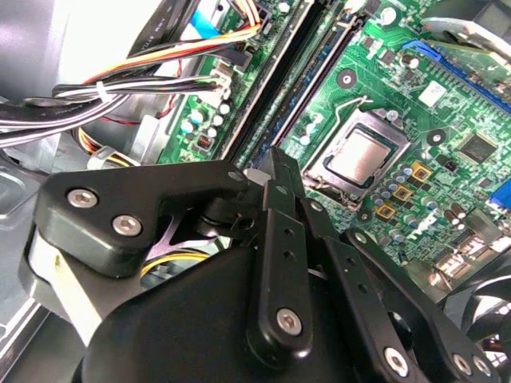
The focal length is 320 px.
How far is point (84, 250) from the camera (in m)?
0.070
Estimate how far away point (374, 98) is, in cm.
19.9
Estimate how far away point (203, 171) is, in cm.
11.2
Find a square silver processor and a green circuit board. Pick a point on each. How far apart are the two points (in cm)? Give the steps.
Square silver processor: at (361, 148), depth: about 21.0 cm
Green circuit board: at (469, 121), depth: about 20.4 cm
Offset in the image plane: about 7.1 cm
Depth offset = 21.0 - 20.4 = 0.6 cm
Distance = sqrt(offset in the image plane^2 + depth offset^2) = sqrt(7.1^2 + 0.6^2) = 7.1 cm
